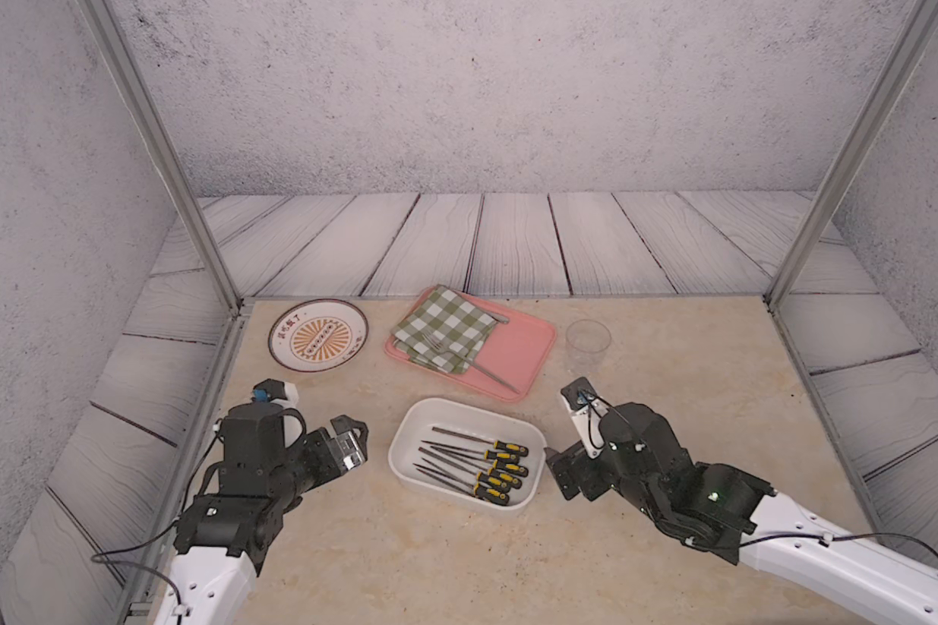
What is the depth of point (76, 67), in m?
0.794
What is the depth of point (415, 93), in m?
0.940
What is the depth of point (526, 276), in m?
1.225
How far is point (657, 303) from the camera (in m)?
1.237
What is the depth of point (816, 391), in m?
1.135
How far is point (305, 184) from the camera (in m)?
1.066
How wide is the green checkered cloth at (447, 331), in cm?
18.6
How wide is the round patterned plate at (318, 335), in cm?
20.2
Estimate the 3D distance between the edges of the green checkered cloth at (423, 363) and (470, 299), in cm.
17.5
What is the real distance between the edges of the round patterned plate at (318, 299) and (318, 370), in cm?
16.7
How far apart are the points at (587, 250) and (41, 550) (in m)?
1.009
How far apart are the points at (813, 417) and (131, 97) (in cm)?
128.8
